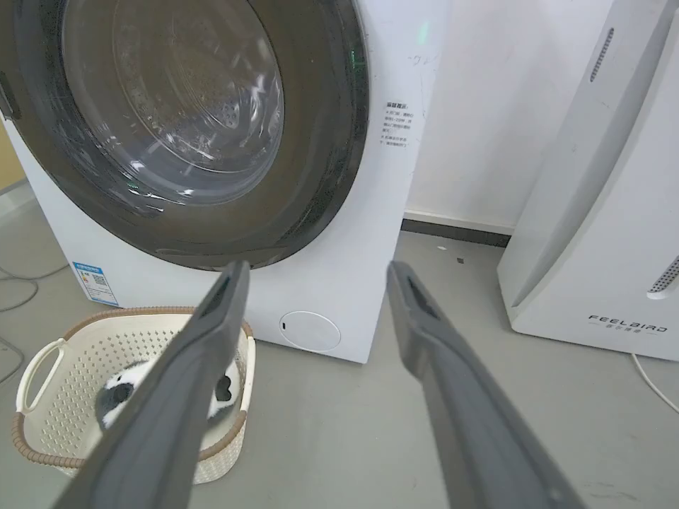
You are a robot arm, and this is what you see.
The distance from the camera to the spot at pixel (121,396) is 488 mm.
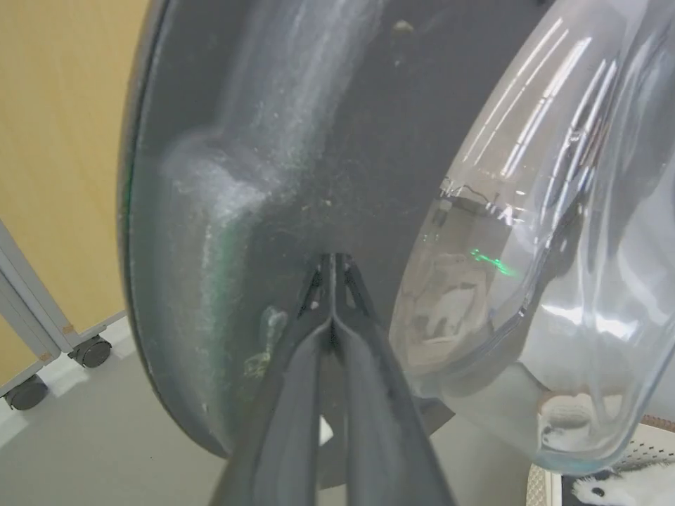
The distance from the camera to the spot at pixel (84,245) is 680 mm.
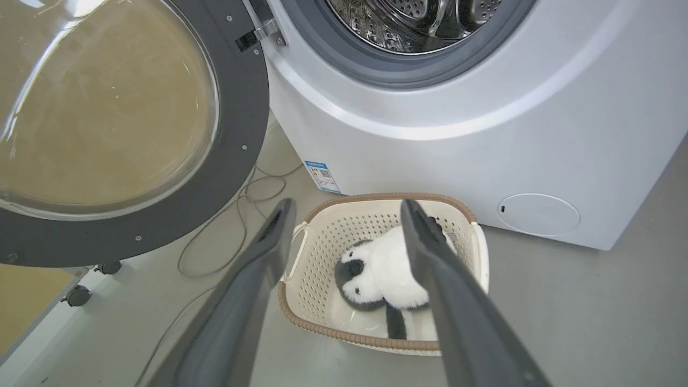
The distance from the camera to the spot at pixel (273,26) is 415 mm.
